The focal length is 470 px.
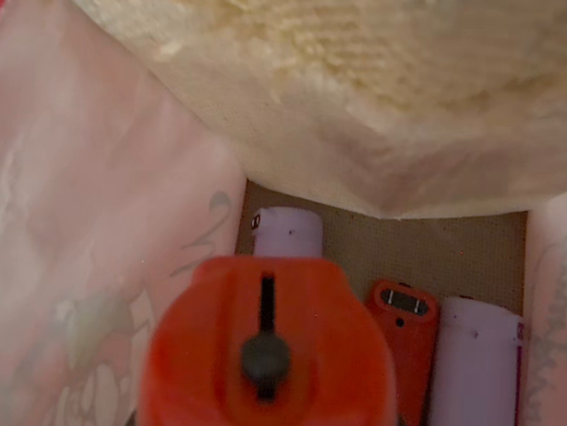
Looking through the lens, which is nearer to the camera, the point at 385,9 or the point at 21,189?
the point at 385,9

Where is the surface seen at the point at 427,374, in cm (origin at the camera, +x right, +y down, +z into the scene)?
(6.7, 6.8, 23.6)

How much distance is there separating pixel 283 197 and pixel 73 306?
0.127 meters

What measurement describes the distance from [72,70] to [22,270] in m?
0.050

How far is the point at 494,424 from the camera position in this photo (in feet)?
0.749

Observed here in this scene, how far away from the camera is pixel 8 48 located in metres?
0.086

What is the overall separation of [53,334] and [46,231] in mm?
44

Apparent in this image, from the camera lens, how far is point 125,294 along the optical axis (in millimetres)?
183

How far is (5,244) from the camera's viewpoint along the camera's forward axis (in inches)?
4.28

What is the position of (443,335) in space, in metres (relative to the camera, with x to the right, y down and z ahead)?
(0.075, 0.052, 0.237)

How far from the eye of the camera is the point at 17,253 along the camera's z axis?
0.115m

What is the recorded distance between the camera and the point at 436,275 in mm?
260

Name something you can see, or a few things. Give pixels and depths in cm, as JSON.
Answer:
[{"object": "red flashlight", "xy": [264, 401], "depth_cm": 6.3}]

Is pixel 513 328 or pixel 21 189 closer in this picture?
pixel 21 189

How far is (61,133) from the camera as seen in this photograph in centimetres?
10.9

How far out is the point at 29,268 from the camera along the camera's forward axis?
0.406 feet

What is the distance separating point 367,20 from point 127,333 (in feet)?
0.543
